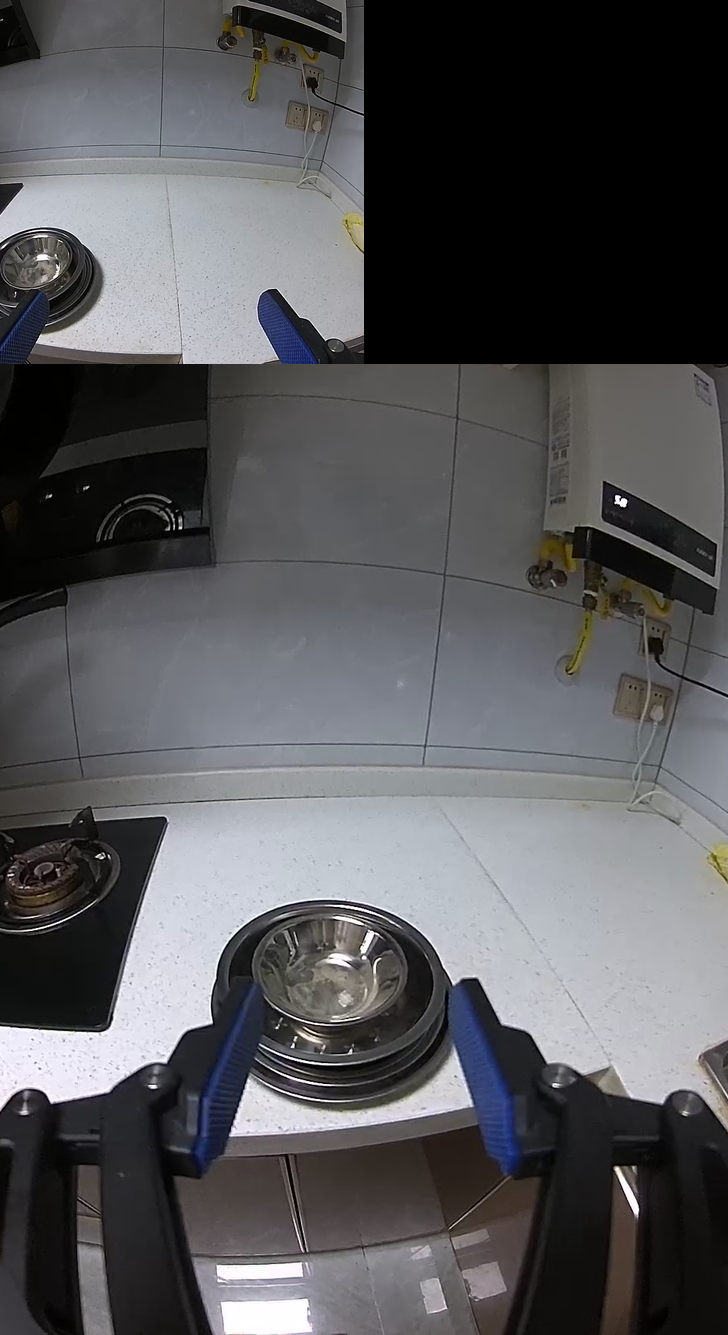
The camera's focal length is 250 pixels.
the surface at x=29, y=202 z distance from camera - 22 inches
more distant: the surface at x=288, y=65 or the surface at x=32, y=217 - the surface at x=288, y=65
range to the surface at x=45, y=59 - 22 inches
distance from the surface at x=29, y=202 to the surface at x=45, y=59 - 16 inches
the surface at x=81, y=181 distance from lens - 27 inches
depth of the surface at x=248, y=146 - 30 inches
